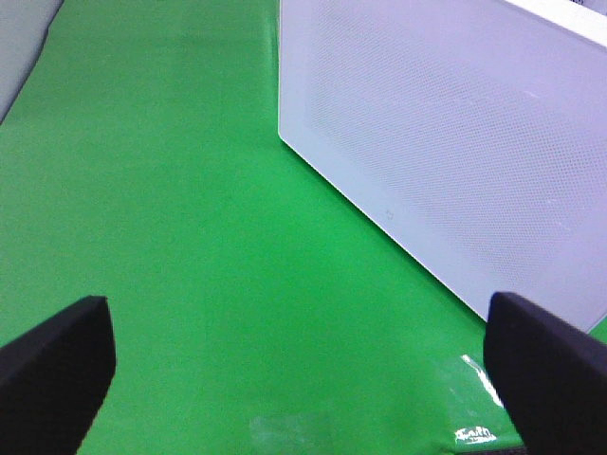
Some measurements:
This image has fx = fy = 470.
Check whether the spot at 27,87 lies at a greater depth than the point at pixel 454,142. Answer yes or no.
Yes.
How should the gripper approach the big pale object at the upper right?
Move in slowly and avoid bumping its broad face or corners with the dark fingers.
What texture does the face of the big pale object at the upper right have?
A fine, dotted, mesh-like texture
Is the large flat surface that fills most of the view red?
No, it is green.
